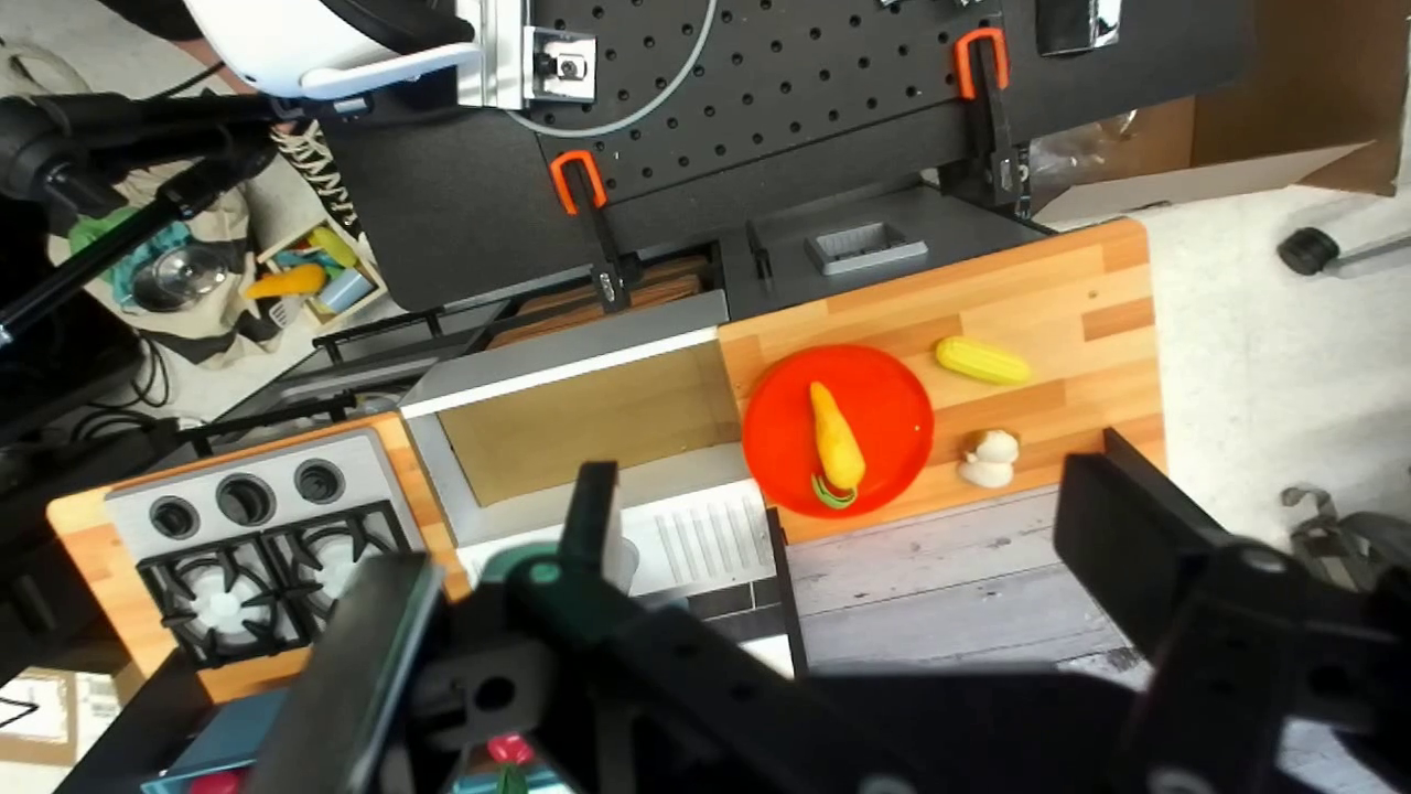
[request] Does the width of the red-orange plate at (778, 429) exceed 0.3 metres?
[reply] No.
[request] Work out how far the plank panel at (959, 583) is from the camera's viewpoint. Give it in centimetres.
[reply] Maybe 73.3 centimetres.
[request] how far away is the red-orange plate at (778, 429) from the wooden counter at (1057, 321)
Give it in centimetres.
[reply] That's roughly 28.1 centimetres.
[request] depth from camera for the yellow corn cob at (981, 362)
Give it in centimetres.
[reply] The depth is 74.9 centimetres.
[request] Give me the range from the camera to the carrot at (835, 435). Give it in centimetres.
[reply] Maybe 75.2 centimetres.
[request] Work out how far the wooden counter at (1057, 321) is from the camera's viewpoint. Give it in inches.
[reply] It's roughly 30.0 inches from the lens.
